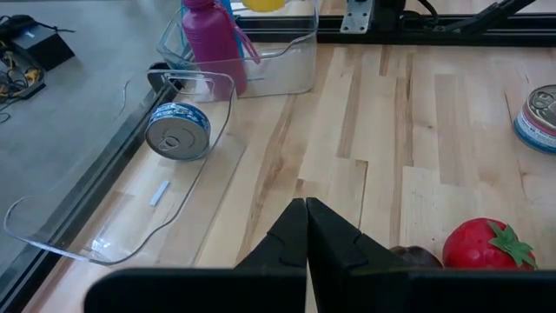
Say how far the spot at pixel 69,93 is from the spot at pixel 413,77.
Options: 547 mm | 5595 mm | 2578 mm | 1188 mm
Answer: 2578 mm
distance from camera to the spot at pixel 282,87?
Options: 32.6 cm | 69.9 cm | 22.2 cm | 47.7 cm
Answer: 47.7 cm
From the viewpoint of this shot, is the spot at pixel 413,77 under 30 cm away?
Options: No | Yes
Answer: No
